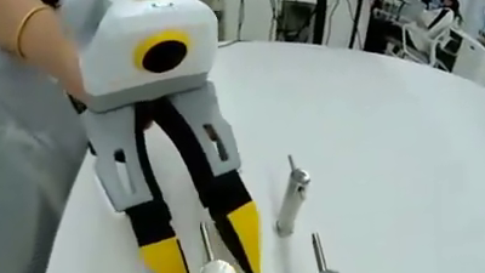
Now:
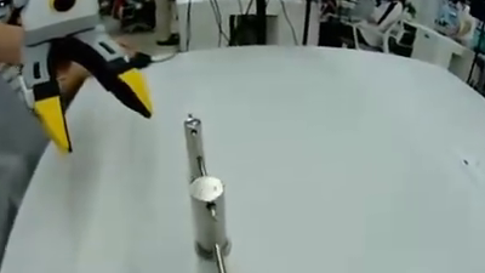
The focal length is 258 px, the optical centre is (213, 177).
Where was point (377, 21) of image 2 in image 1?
[427, 26]
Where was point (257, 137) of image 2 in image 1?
[339, 169]
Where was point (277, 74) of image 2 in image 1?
[349, 85]
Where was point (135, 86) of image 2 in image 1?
moved
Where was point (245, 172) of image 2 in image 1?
[329, 216]
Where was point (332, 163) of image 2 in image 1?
[410, 210]
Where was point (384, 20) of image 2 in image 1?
[435, 25]
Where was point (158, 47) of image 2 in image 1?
hidden
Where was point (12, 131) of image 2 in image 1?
[47, 124]
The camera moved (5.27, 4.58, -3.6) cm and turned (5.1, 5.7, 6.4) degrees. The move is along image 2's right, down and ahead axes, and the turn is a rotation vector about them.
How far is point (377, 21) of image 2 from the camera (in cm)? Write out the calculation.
Match in image 1: (427, 26)
Lens distortion: too large to triangulate
Depth by eye ≈ 151.5 cm
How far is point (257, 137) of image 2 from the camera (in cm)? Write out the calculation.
Match in image 1: (339, 169)
Lens distortion: too large to triangulate
Depth by eye ≈ 28.7 cm
